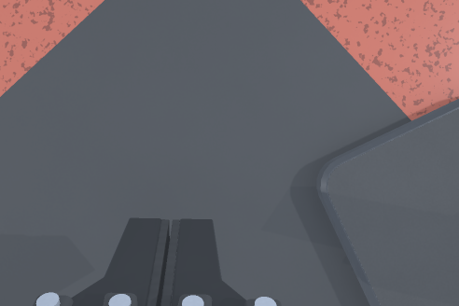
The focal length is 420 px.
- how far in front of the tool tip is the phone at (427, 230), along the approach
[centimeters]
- 2.3 centimeters
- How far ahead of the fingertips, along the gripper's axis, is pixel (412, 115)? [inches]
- 1.9 inches
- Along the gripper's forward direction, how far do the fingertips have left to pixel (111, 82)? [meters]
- 0.048 meters
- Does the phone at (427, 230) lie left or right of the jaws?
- right
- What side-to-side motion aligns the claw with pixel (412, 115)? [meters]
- right by 0.086 meters
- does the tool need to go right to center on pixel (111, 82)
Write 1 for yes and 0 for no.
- 0
